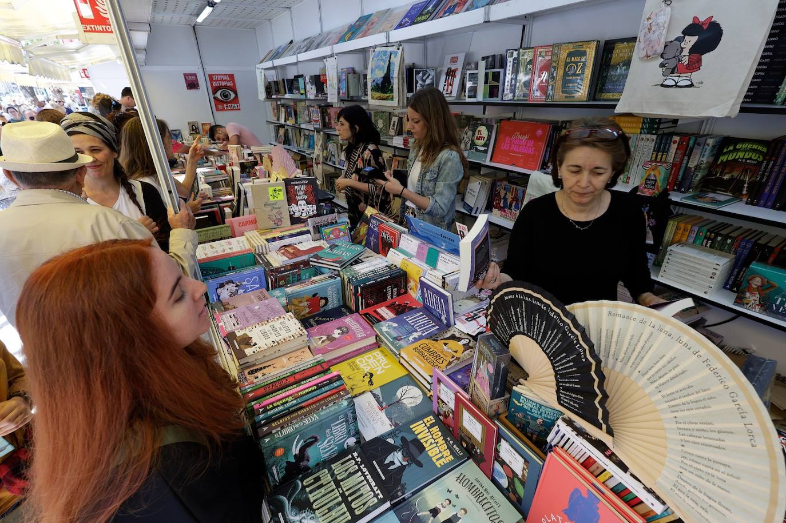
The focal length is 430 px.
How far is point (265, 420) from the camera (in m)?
0.840
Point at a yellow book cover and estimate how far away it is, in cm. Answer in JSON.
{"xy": [369, 371], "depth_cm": 112.5}
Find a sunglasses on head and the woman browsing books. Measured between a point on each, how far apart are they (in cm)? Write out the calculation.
Sunglasses on head: pixel (594, 132), depth ≈ 105.6 cm
Woman browsing books: pixel (582, 224), depth ≈ 116.7 cm
Difference in the image plane ≈ 21.9 cm
Depth difference = 116.7 - 105.6 = 11.1 cm
Distance = √(difference in the image plane² + depth difference²) = √(21.9² + 11.1²) = 24.6 cm
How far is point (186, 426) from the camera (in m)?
0.686
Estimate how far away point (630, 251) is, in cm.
117.1
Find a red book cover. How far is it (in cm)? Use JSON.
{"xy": [475, 434], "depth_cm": 86.2}
